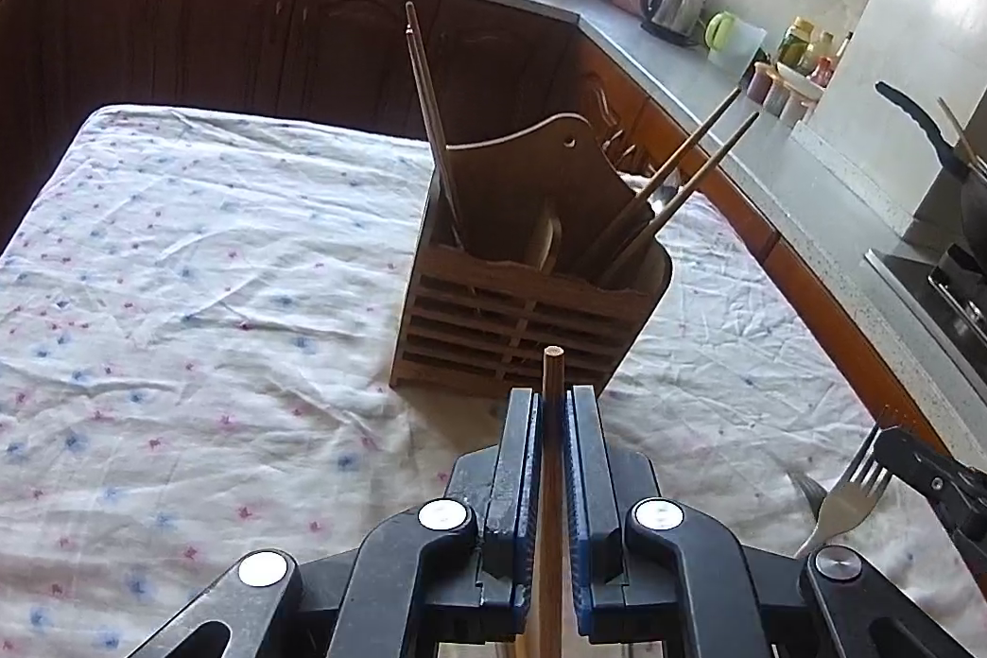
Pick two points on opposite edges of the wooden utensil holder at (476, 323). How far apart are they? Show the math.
Actual size ~ 14.2 cm
Opposite edges: (410, 280), (634, 338)
Size in pixels = sqrt((634 - 410)**2 + (338 - 280)**2) = 231 px
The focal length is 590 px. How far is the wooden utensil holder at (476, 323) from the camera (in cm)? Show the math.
Depth = focal length * actual size / size in pixels = 590 * 14.2 / 231 = 36.3 cm
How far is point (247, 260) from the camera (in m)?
0.407
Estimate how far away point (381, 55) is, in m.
1.359
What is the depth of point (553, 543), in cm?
11.3
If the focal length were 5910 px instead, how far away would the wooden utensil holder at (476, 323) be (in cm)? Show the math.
Depth = focal length * actual size / size in pixels = 5910 * 14.2 / 231 = 363.3 cm
